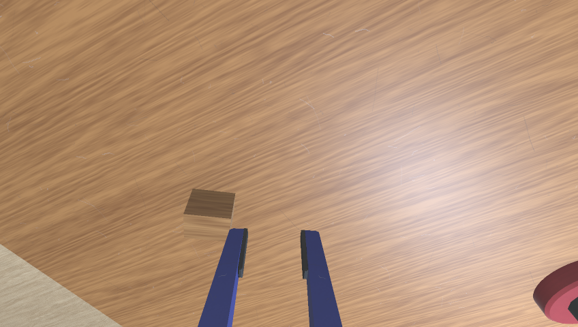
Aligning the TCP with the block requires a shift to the left.
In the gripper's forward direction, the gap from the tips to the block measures 6.7 centimeters.
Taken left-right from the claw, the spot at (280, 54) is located 0.3 centimeters to the right.
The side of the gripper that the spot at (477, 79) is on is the right.
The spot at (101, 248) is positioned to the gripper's left.
